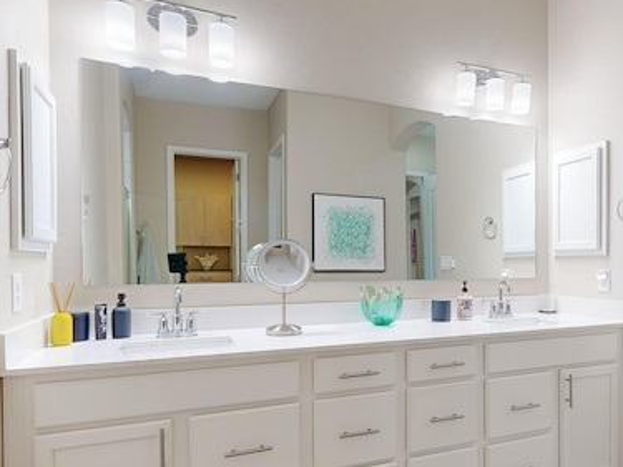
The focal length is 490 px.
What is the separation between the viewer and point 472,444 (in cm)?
183

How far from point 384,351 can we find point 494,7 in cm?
205

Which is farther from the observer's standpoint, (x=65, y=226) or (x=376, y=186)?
(x=376, y=186)

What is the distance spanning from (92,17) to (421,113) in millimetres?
1485

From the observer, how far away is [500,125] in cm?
265

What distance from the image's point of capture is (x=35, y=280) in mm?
1787

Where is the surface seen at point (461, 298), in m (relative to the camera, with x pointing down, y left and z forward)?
(0.33, -0.77, 2.38)

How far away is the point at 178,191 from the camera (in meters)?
2.19

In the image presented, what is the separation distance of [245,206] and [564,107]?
184 cm

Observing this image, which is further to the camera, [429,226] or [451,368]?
[429,226]

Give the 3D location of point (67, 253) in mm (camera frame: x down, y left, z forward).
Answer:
(83, 909, 2014)

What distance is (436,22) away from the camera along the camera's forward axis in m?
2.55

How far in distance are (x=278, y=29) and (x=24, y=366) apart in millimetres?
1673

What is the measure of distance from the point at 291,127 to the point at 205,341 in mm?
1023

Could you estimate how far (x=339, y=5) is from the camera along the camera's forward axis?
240 cm

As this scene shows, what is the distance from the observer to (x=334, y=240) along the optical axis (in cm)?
232

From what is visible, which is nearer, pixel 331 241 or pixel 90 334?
pixel 90 334

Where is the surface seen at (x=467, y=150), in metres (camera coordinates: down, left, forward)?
(-0.46, -0.87, 2.61)

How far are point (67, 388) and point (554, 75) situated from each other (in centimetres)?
277

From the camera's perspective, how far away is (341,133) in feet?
7.73

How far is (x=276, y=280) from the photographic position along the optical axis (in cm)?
214
